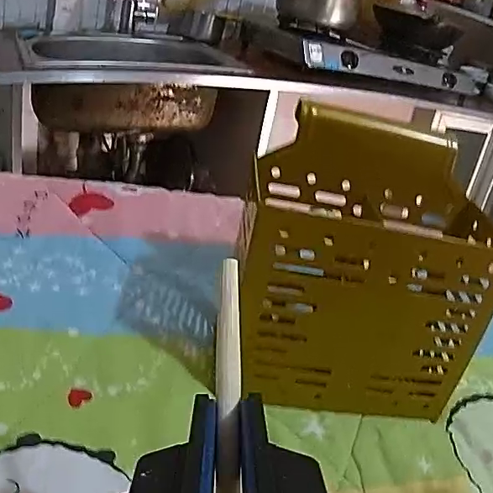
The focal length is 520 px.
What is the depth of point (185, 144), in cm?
148.8
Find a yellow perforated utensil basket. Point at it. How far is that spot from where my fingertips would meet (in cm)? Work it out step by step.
Where the fingertips would meet: at (225, 419), depth ≈ 13.1 cm
Yellow perforated utensil basket: at (374, 281), depth ≈ 26.3 cm
Forward = object depth - fingertip depth = 26.3 - 13.1 = 13.2 cm
Right of the fingertips ≈ 7.7 cm
Down from the fingertips ≈ -3.6 cm
Total distance = √(forward² + right² + down²) = √(13.2² + 7.7² + (-3.6)²) = 15.7 cm
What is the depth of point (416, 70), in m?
1.360
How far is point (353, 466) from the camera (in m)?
0.278
